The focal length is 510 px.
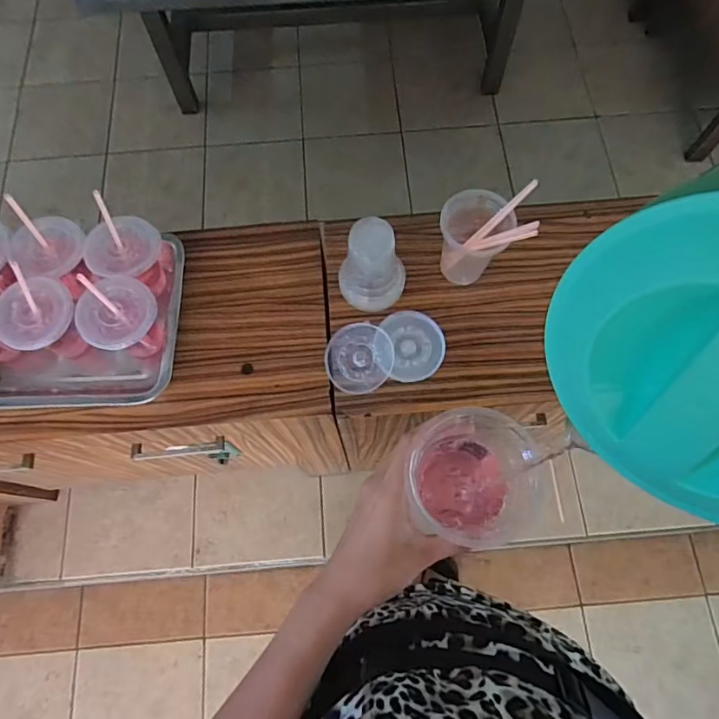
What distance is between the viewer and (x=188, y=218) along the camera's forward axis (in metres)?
1.47

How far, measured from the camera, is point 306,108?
5.240 ft

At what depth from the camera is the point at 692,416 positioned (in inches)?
6.46

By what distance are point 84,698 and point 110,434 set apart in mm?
855

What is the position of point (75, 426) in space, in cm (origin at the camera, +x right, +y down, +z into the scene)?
(-36.5, 8.6, 65.8)

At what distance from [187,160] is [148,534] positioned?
106.4cm

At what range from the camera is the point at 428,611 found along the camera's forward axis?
383 mm

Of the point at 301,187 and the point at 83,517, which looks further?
the point at 301,187

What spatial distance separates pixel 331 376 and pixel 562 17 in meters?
1.62

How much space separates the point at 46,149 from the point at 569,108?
1602 mm

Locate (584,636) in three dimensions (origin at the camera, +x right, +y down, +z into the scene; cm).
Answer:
(52.3, 64.1, 118.8)

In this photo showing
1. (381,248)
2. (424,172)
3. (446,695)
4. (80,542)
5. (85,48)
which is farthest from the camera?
(85,48)

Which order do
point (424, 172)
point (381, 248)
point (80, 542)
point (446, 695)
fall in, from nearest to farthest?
point (446, 695) → point (381, 248) → point (80, 542) → point (424, 172)

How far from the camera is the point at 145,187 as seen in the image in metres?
1.49

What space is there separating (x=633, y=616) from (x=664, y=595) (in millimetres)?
92

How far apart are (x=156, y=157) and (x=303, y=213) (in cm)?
49.5

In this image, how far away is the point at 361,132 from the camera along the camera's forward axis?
1.56 m

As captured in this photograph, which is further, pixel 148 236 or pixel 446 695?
pixel 148 236

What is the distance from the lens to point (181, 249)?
2.339 feet

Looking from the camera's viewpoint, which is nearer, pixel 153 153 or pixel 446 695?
pixel 446 695

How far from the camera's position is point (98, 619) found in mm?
1185

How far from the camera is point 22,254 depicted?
64.5cm

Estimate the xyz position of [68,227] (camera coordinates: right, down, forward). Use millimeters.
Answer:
(-372, -168, 654)
